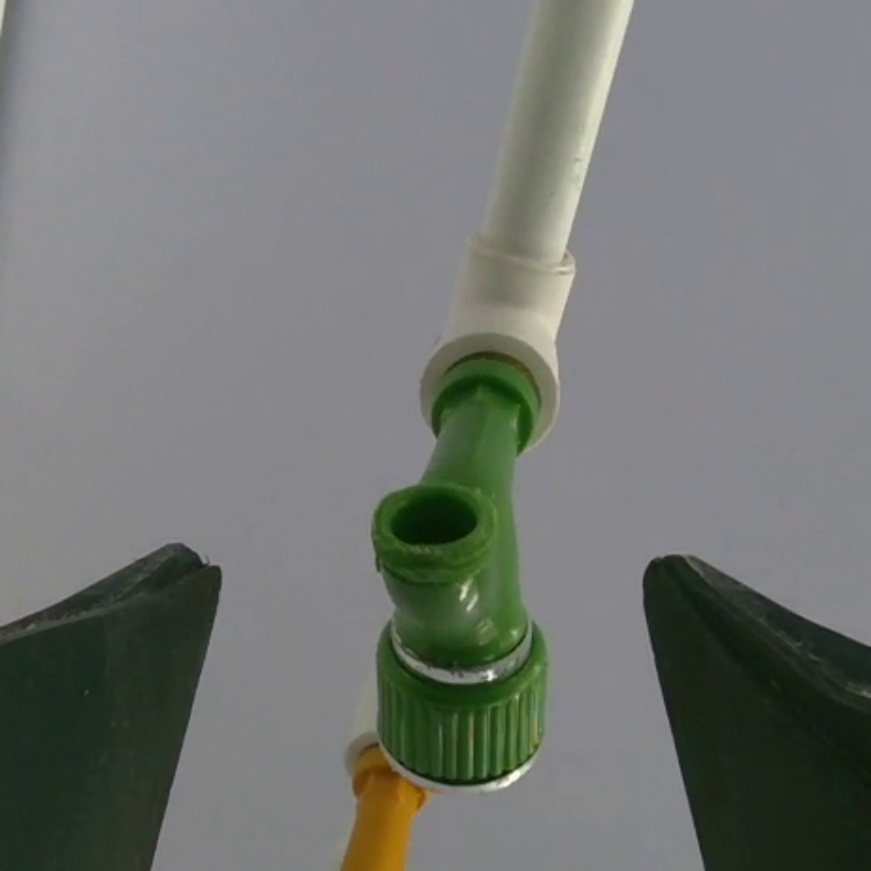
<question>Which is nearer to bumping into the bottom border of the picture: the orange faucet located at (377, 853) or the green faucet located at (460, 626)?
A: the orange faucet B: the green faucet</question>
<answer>A</answer>
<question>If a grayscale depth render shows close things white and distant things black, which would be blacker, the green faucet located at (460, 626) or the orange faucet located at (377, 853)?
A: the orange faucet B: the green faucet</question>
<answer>A</answer>
